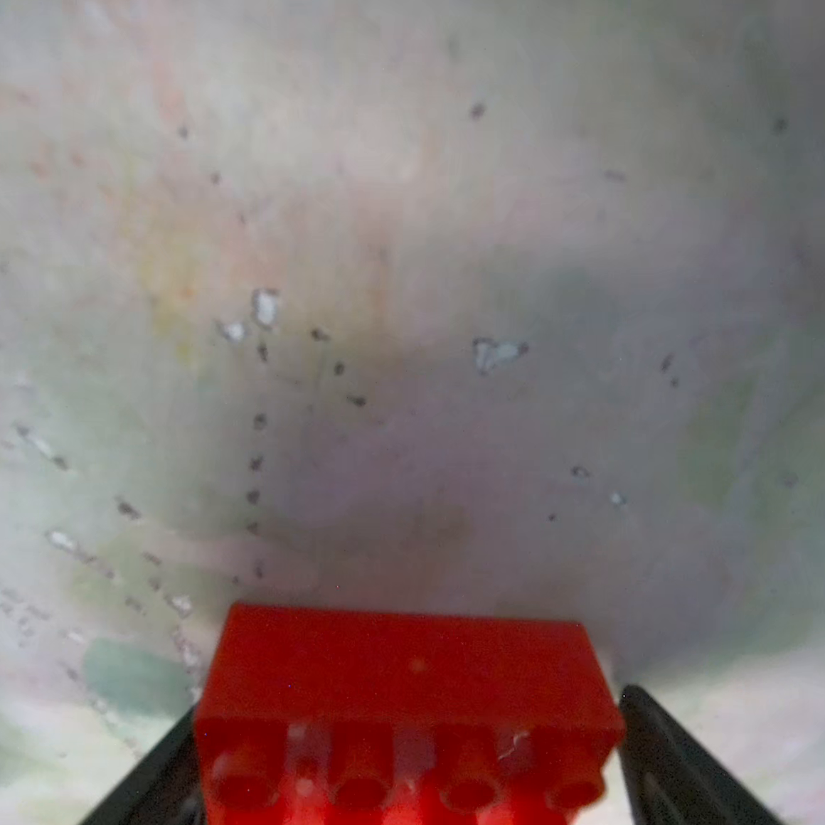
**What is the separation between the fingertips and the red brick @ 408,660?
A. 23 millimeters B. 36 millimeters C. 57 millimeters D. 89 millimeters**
A

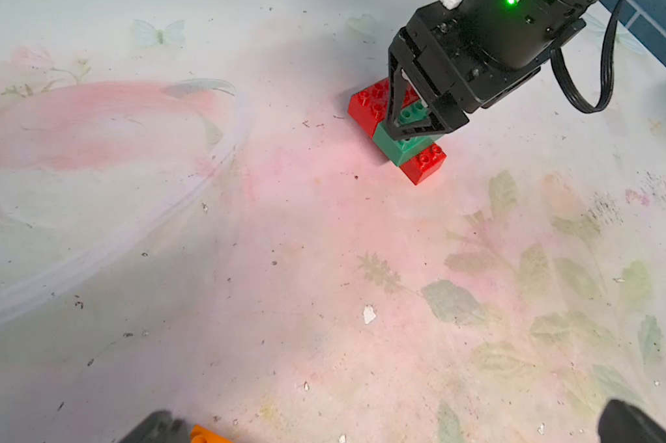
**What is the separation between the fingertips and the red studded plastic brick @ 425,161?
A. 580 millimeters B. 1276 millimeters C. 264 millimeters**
C

